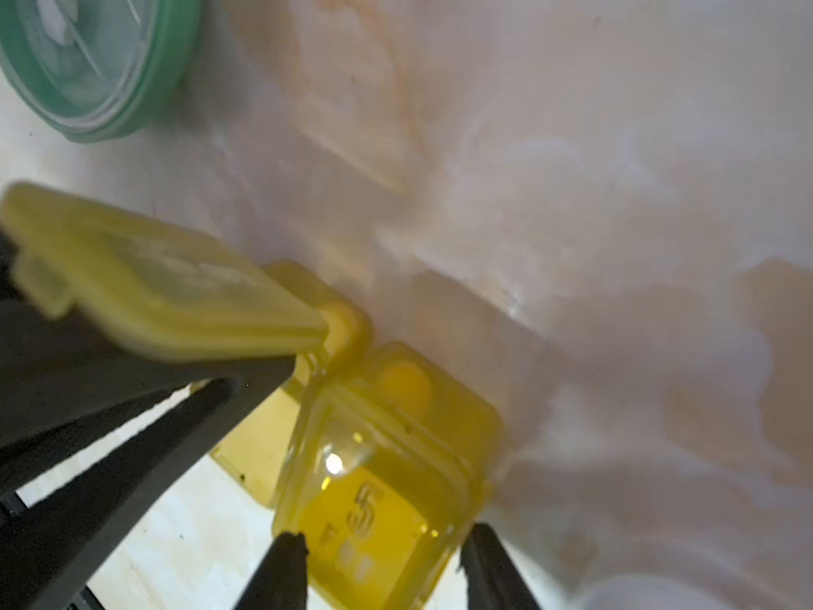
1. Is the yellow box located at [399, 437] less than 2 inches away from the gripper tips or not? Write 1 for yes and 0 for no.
1
